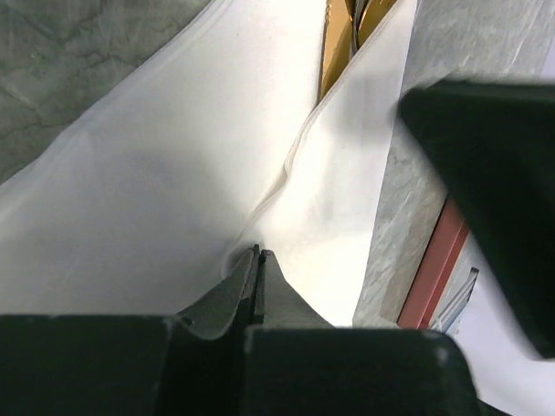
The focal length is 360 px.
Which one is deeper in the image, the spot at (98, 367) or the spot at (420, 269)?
The spot at (420, 269).
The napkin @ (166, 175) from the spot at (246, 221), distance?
4.2 cm.
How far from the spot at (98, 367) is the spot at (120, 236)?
7.9 cm.
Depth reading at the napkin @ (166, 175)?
10.9 cm.
